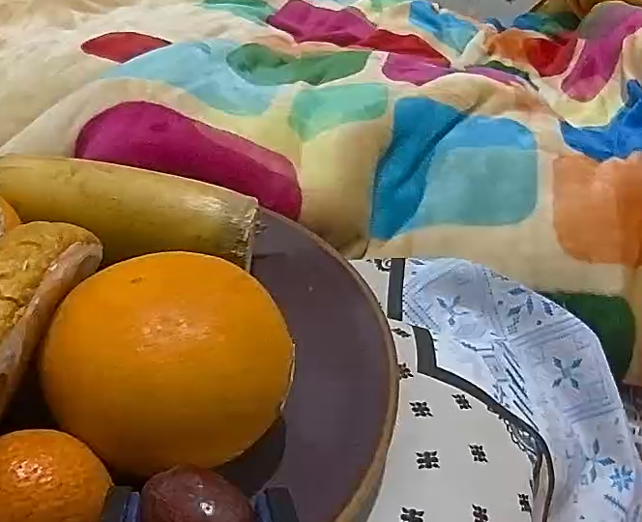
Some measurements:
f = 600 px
**Is the distance from the camera to the surface at <108, 177> smaller than the distance from the camera to the surface at <209, 66>?**
yes

**Estimate depth: the surface at <564, 356>.**
approx. 29.3cm

**Which is the far one, the surface at <526, 408> or the surface at <335, 378>?**
the surface at <526, 408>

